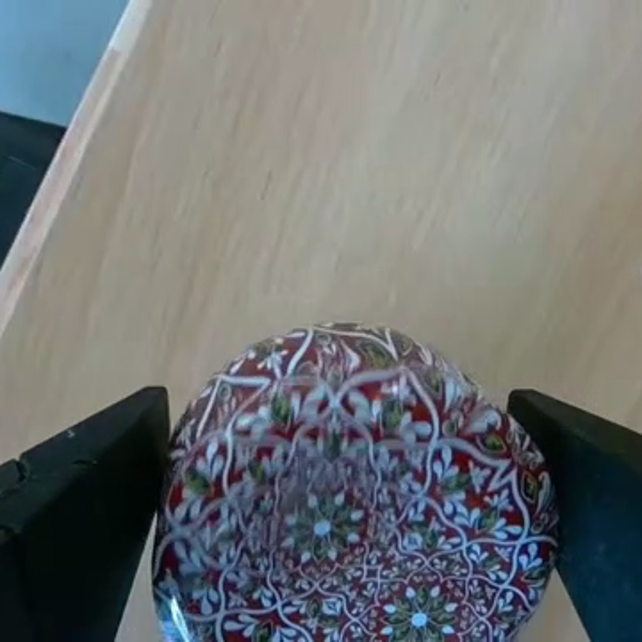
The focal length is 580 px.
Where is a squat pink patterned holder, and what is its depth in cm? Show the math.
Pixel: (359, 500)
Endpoints: (164, 482), (551, 482)
Span in the image = 551 − 164 = 387 px
Physical span ≈ 5.6 cm
Distance from the camera = focal length × physical span / span in the image = 580 × 5.6 / 387 = 8.4 cm
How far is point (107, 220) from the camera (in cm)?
11.8
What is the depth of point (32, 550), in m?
0.06
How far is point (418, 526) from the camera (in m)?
0.08
